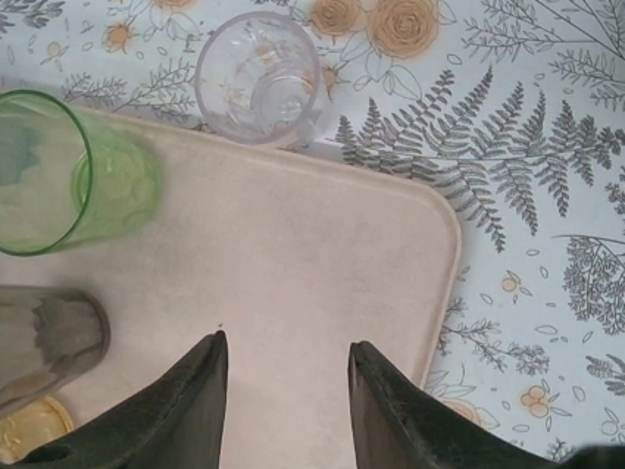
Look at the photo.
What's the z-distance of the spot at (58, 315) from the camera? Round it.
13 inches
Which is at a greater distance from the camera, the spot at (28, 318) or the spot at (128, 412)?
the spot at (28, 318)
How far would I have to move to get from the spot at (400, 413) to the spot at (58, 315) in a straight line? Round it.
11 inches
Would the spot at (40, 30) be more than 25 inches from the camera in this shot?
nope
